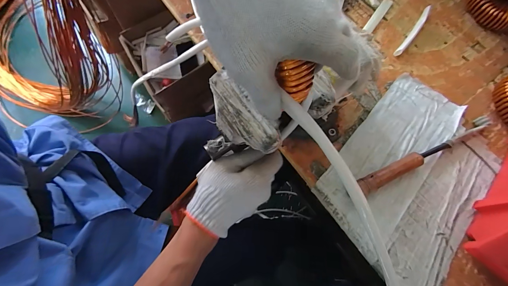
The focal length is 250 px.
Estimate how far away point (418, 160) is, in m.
0.36
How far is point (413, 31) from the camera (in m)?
0.45
